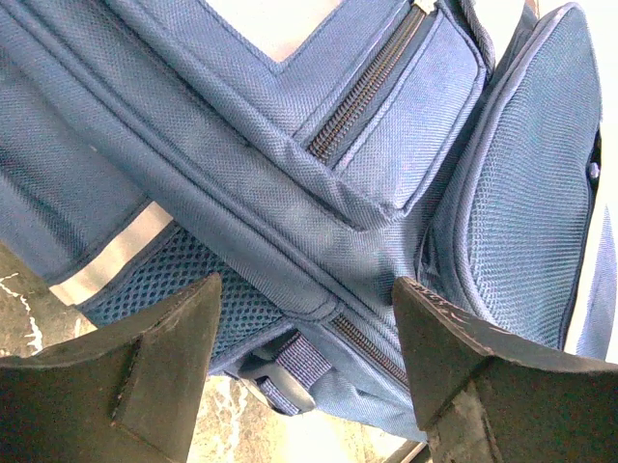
### What is the current distance between the fingertips and the black buckle at (256, 368)? Report lengths in mm. Roughly is fine.
It's 42 millimetres.

